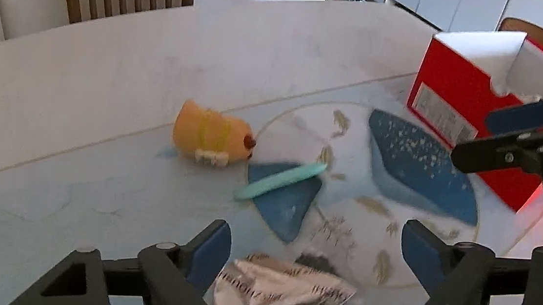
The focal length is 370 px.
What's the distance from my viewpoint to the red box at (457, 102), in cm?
40.8 cm
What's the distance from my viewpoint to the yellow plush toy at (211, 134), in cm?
31.1 cm
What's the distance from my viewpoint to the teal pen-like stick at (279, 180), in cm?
33.3 cm
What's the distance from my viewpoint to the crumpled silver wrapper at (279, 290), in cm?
21.0 cm
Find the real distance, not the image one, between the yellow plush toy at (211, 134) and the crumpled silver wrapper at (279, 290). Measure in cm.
15.6 cm
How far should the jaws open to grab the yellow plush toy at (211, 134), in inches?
1.9 in
